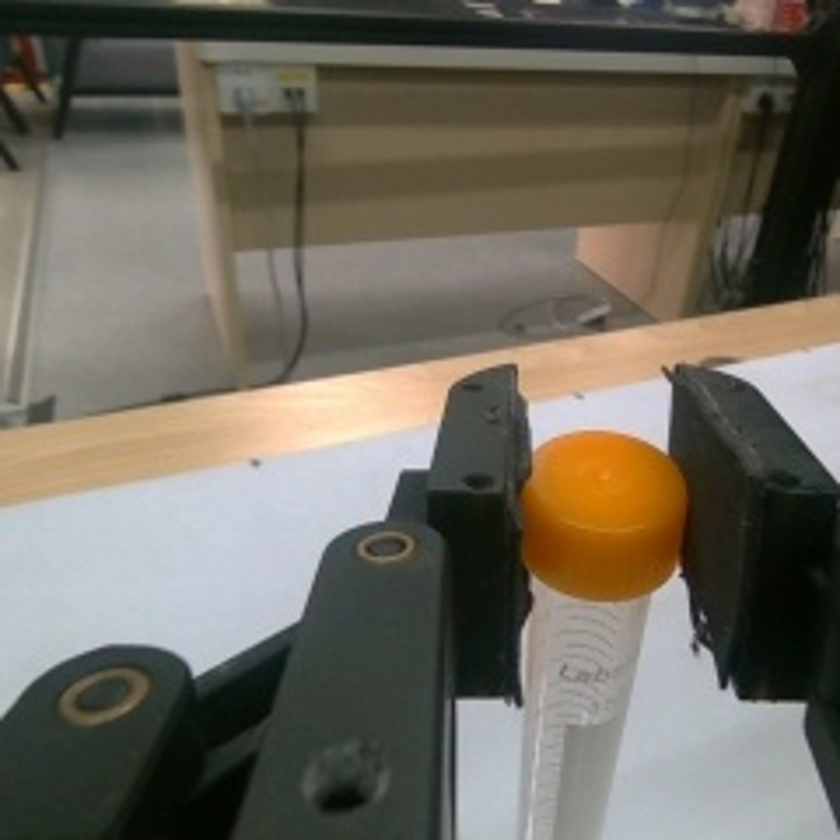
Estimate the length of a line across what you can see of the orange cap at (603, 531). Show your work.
True span ~ 2.1 cm
Edge pixels: (603, 432), (603, 600)
Span in the image = 600 - 432 = 168 px
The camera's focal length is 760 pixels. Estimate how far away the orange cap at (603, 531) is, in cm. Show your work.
Distance from the camera = focal length * true span / span in the image = 760 * 2.1 / 168 = 9.5 cm
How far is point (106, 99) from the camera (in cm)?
368.2
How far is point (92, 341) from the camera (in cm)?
182.7
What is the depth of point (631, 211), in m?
1.787
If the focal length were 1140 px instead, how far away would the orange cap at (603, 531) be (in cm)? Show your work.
Distance from the camera = focal length * true span / span in the image = 1140 * 2.1 / 168 = 14.2 cm
